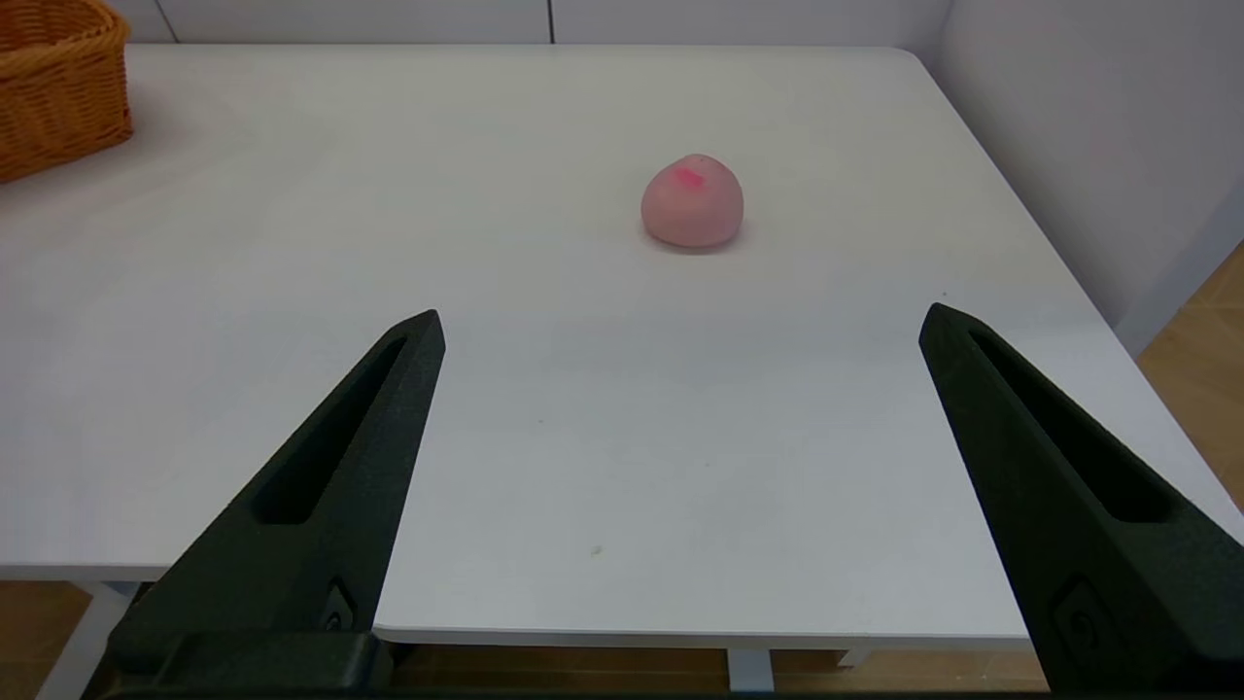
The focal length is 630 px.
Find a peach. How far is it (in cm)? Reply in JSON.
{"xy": [693, 200], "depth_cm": 36.9}
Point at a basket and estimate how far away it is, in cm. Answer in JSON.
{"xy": [58, 88], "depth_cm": 43.6}
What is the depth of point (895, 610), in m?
0.240
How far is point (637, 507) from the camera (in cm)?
27.1
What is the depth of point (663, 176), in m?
0.381
